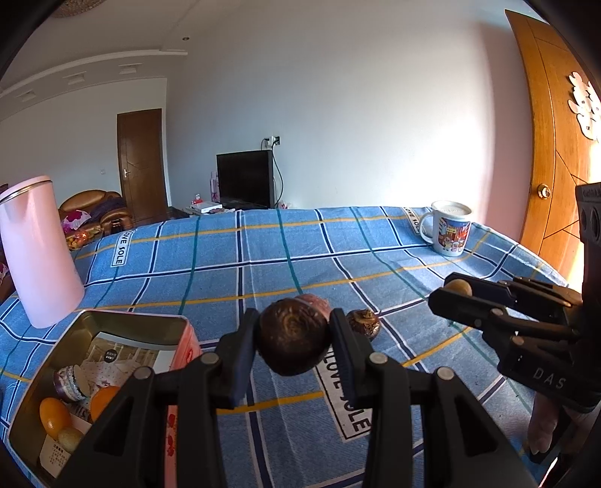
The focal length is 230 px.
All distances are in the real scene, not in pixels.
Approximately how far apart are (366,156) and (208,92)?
84.08 inches

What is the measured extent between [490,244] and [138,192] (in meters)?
4.555

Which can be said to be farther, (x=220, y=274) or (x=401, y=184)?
(x=401, y=184)

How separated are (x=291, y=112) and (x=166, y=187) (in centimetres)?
337.0

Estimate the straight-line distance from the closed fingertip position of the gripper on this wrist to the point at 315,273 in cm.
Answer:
21.4

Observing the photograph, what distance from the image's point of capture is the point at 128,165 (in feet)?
9.993

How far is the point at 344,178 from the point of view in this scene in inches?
53.02

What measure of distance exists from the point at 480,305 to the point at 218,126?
263.9 cm

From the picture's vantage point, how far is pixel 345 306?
0.271m

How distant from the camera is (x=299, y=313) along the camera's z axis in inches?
4.24

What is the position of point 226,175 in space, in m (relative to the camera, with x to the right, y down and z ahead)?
(-0.608, -0.742, 1.928)

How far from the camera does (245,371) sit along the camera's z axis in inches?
3.14

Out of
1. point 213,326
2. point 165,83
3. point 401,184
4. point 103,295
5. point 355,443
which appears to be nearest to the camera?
point 355,443

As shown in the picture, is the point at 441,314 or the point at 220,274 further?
the point at 220,274

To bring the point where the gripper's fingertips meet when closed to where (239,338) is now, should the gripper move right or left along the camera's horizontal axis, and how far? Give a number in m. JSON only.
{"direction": "left", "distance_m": 0.023}

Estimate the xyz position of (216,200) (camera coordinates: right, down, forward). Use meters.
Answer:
(-0.831, -0.606, 2.324)

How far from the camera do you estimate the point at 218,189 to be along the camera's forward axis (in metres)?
2.224

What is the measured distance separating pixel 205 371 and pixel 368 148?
1.361 metres

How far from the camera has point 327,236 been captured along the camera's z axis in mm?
416

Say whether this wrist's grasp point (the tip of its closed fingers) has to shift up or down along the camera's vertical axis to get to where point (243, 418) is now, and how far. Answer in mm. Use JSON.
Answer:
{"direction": "down", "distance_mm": 87}

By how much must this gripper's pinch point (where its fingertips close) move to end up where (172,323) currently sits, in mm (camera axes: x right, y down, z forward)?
(-111, 26, 52)

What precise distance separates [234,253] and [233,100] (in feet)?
7.044

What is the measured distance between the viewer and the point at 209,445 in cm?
4.1

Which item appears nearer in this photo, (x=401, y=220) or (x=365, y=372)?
(x=365, y=372)

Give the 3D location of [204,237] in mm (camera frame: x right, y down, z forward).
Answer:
(-157, -34, 380)

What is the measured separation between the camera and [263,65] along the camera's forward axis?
1.401 meters

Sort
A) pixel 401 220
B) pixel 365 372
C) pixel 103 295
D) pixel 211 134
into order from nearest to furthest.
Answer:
pixel 365 372 → pixel 103 295 → pixel 401 220 → pixel 211 134
